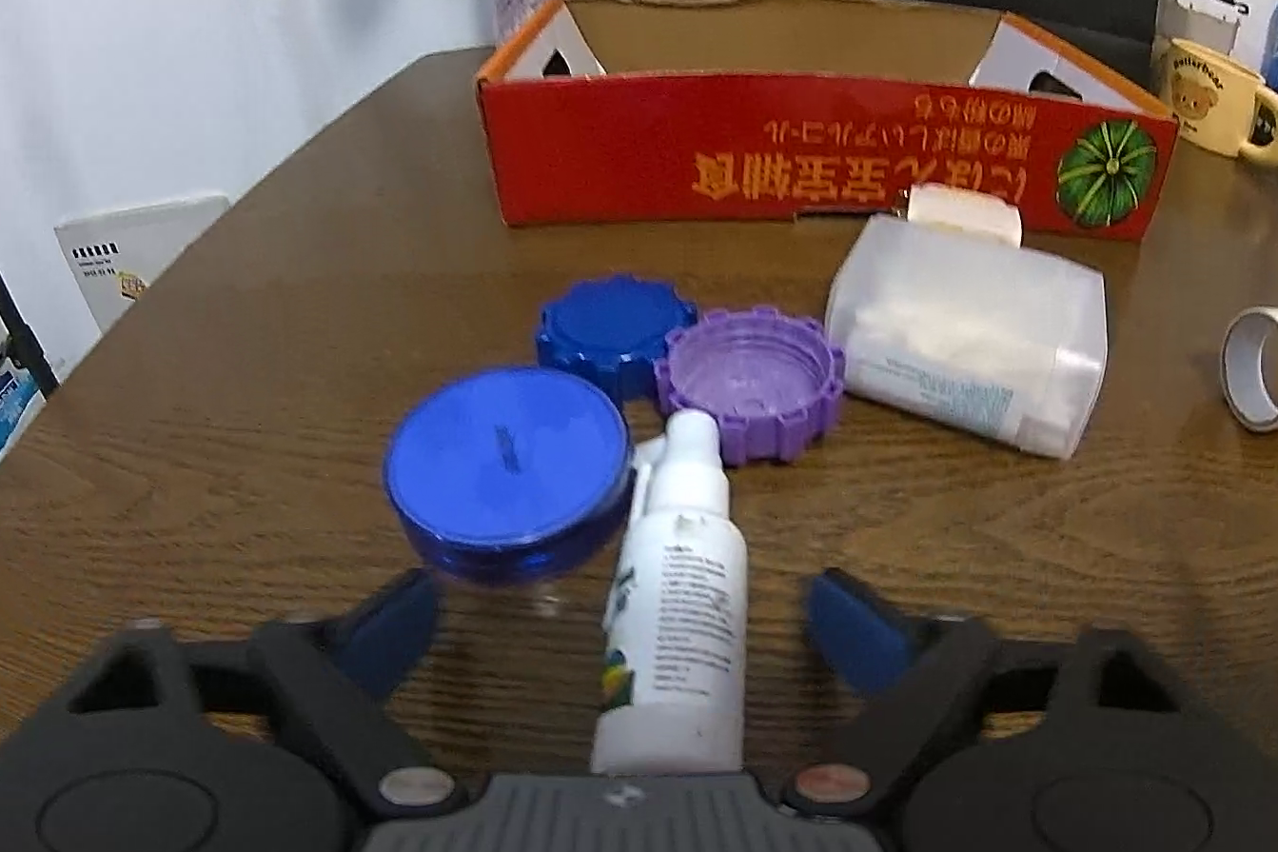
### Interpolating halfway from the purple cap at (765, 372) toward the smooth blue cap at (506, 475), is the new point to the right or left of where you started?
left

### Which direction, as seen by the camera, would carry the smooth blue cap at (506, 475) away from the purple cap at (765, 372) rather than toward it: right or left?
left

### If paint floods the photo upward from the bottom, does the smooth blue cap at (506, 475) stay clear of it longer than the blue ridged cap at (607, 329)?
no

